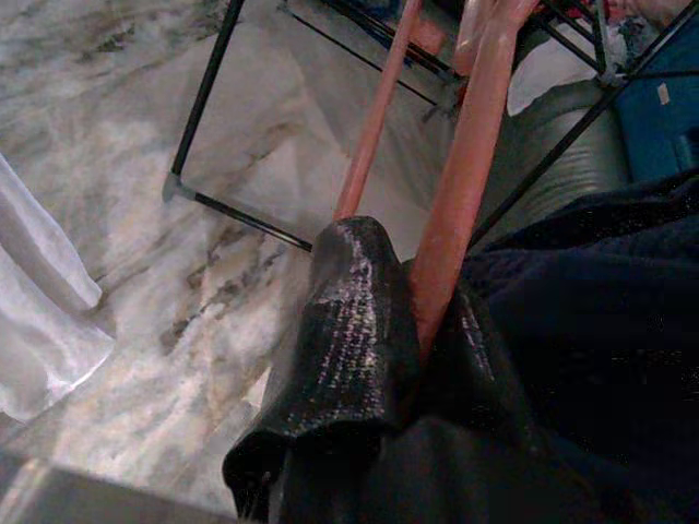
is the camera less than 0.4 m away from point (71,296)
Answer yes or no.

No

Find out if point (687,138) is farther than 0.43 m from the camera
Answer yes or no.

Yes

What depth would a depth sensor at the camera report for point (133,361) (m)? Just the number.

0.655

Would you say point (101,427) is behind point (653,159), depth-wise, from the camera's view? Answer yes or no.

No

